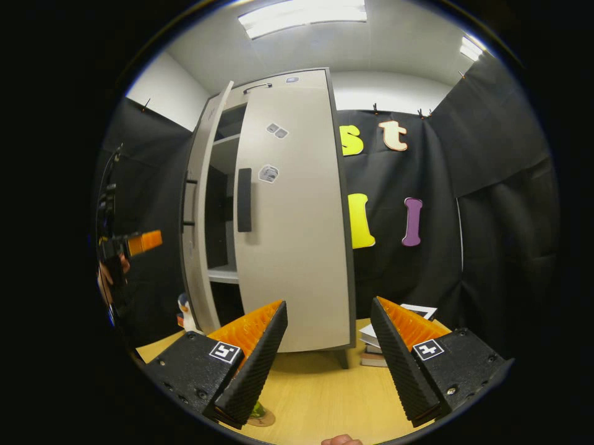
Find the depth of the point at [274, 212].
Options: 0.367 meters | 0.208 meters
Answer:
0.367 meters
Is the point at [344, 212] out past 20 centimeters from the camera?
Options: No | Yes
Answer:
Yes
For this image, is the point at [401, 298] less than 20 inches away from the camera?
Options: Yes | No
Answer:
No
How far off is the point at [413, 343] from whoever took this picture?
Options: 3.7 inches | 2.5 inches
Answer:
2.5 inches
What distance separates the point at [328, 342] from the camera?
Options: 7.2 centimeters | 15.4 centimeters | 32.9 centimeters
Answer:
32.9 centimeters
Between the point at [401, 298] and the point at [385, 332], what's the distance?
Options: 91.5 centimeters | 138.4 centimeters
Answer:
91.5 centimeters
